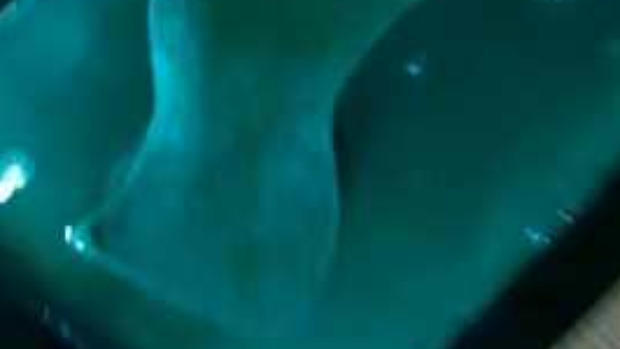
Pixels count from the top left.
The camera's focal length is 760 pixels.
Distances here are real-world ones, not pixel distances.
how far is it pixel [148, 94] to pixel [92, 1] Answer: 0.032 meters
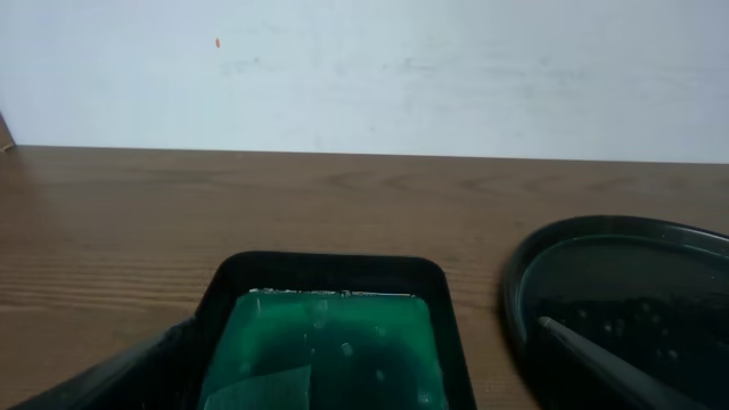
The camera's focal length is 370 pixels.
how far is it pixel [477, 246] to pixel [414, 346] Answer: 0.163 meters
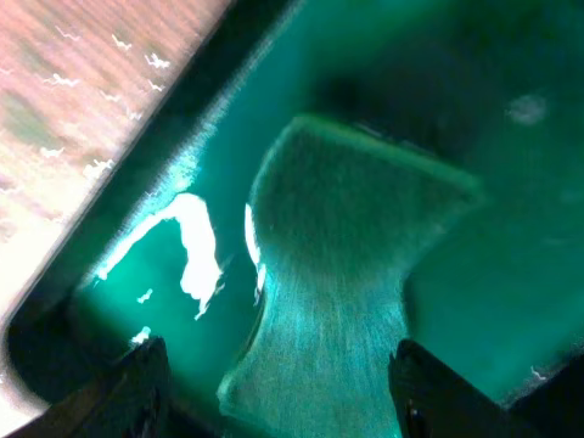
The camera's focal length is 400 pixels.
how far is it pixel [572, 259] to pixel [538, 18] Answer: 0.090 meters
